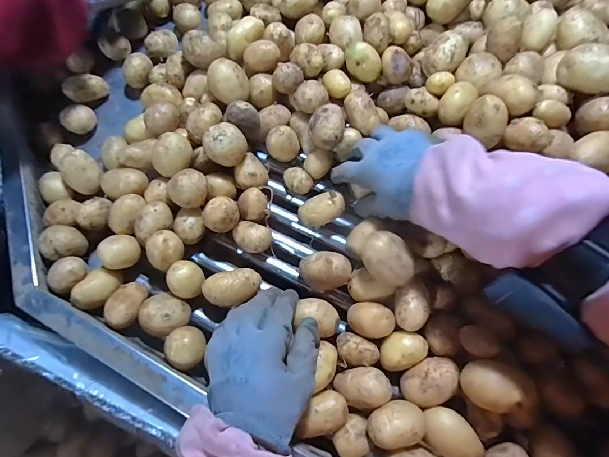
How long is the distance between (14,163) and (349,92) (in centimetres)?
41.9

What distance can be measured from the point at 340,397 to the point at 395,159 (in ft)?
0.778

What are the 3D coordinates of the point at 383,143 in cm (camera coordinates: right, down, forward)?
(8.2, -8.9, 37.4)

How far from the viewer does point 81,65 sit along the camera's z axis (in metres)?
0.476

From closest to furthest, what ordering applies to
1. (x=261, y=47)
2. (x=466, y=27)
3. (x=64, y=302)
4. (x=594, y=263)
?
(x=594, y=263)
(x=64, y=302)
(x=261, y=47)
(x=466, y=27)

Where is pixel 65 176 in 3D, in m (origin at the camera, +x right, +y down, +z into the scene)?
(-0.288, -0.063, 0.398)

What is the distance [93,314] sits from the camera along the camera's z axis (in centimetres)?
35.9

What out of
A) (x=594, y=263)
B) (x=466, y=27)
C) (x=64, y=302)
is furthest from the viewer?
(x=466, y=27)

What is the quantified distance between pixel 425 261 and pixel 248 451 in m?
0.262

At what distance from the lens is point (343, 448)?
1.083 feet

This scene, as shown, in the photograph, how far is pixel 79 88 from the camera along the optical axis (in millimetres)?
450

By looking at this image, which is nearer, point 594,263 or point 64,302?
point 594,263

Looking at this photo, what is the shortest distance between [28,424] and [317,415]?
1.434ft

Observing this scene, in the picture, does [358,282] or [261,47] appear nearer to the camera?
[358,282]

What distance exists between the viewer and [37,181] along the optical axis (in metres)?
0.406

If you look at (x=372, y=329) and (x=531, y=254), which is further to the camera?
(x=372, y=329)

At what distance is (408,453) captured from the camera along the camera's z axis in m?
0.324

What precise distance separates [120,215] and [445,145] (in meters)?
0.345

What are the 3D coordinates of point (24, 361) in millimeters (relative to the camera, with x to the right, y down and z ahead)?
(-276, 131, 324)

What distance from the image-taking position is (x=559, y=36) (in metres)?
0.449

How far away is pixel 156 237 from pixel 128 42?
330mm

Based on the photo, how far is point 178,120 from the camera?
43.5 cm

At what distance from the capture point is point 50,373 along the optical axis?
0.323 m
